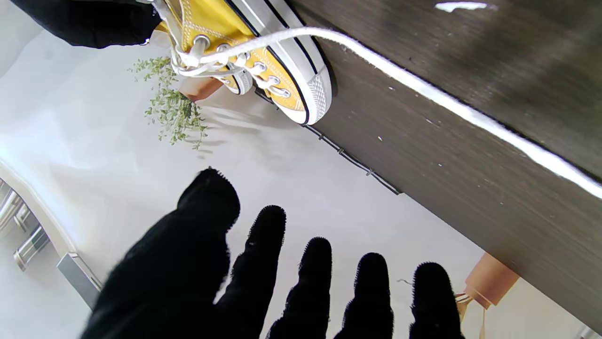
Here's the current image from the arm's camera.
The surface at 315,217 appears at a camera distance of 49.3 cm.
Measured from the camera, the surface at 16,127 is 59.1 cm away.
The surface at 342,187 and the surface at 214,37 differ in depth, and the closer of them is the surface at 214,37.
